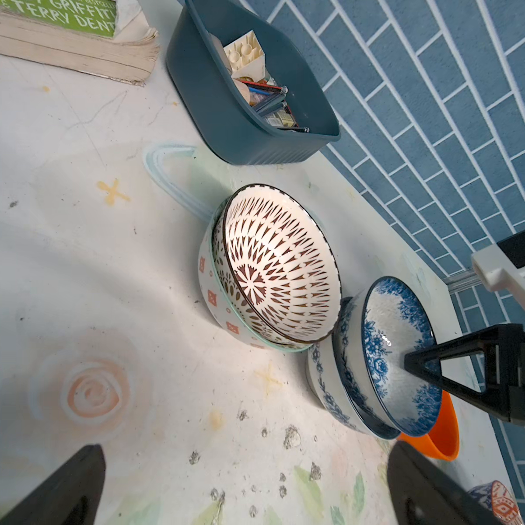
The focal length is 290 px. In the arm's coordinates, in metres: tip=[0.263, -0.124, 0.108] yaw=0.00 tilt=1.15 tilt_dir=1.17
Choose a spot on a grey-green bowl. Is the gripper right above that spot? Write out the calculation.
Grey-green bowl: pixel (211, 291)
Where the gripper would land: (121, 453)
Gap right in the picture ≈ 0.024 m
Gap up in the picture ≈ 0.086 m
Picture right, in the arm's axes = (cos(yaw), sin(yaw)) = (cos(0.00), sin(0.00)) = (1.000, 0.000)
Picture up, in the arm's axes = (-sin(yaw), cos(yaw)) = (0.000, 1.000)
Move = gap right × picture right + gap up × picture up = 0.024 × (1.000, 0.000) + 0.086 × (0.000, 1.000) = (0.024, 0.086) m
Target = tip + move = (0.263, -0.124) + (0.024, 0.086) = (0.287, -0.038) m
Length of the move = √(0.024² + 0.086²) = 0.089 m
Lined up (within 0.02 m)? 0.089 ≥ 0.02, so no
